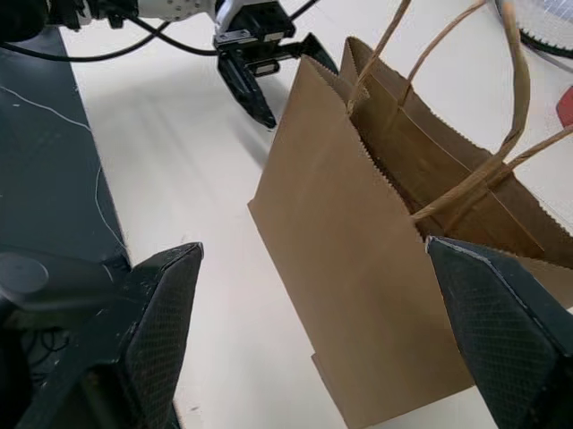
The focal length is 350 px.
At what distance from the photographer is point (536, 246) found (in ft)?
0.54

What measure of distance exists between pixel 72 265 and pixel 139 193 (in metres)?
0.20

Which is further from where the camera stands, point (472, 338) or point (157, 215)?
point (157, 215)

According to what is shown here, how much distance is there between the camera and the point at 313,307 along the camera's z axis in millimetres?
247

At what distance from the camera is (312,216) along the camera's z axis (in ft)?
0.75

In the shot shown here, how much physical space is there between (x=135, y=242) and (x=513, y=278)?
0.937 feet

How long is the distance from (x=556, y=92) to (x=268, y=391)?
55.5cm

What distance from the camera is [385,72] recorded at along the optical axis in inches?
8.06

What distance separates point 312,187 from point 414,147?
6.5 cm

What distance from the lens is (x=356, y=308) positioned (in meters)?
0.20

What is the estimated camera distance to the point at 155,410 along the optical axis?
6.8 centimetres

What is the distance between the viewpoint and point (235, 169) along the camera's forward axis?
0.35m

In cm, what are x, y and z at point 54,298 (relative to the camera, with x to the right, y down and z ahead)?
(-26.2, 9.7, 41.0)

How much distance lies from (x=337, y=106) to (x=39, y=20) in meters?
0.25

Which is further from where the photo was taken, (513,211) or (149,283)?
(513,211)

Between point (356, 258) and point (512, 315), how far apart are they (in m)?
0.12

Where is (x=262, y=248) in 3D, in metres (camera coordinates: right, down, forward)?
(-0.015, 0.029, 0.307)

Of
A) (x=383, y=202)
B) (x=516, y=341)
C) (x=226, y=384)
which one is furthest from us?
(x=226, y=384)

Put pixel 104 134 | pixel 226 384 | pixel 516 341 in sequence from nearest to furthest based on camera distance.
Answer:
pixel 516 341
pixel 226 384
pixel 104 134

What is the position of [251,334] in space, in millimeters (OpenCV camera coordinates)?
(-21, 89, 262)

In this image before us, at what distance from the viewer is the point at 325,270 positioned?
0.23 metres

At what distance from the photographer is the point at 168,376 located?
2.95 inches

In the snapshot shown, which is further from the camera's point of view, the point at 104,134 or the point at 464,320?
the point at 104,134
